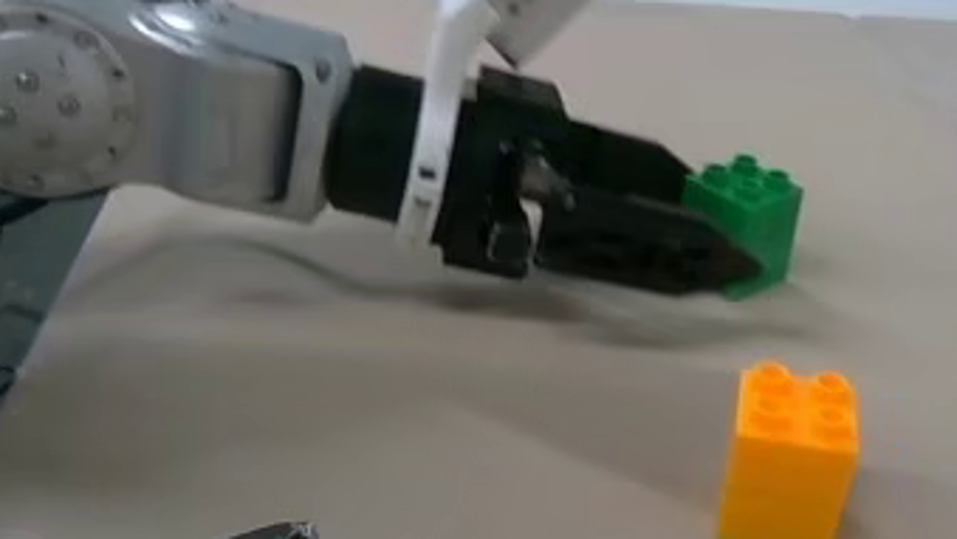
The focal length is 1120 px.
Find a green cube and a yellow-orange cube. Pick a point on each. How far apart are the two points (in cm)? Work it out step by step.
Green cube: pixel (749, 198), depth ≈ 39.3 cm
Yellow-orange cube: pixel (794, 452), depth ≈ 27.6 cm
Offset across the image ≈ 8.7 cm
Depth offset = 39.3 − 27.6 = 11.7 cm
Straight-line distance = √(offset across the image² + depth offset²) = √(8.7² + 11.7²) = 14.6 cm
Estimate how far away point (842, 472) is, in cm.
27.7
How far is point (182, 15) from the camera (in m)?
0.329
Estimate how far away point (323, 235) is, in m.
0.415
